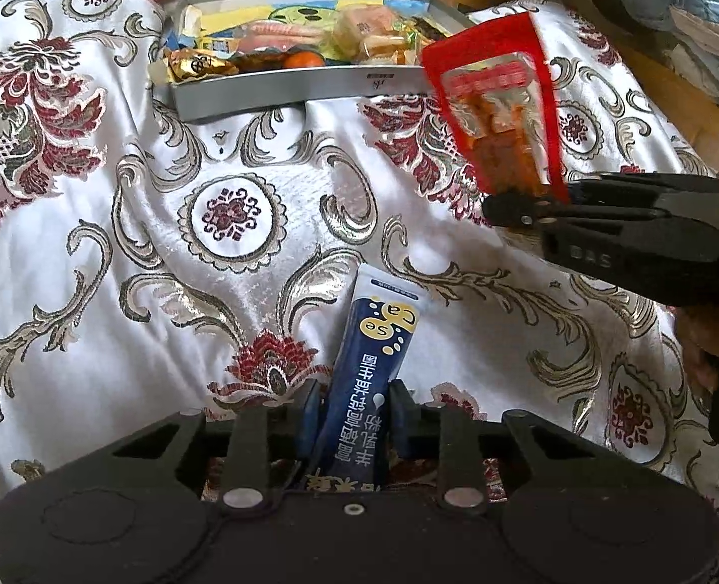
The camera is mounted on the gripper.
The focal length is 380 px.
closest to cam between the red snack packet at (501, 107) and the grey tray at (299, 89)? the red snack packet
Between the dark blue stick packet at (375, 354) and the white tablecloth at (97, 253), what's the distance? 15.7 cm
What distance separates the white tablecloth at (97, 253) from the camera? 16.8 cm
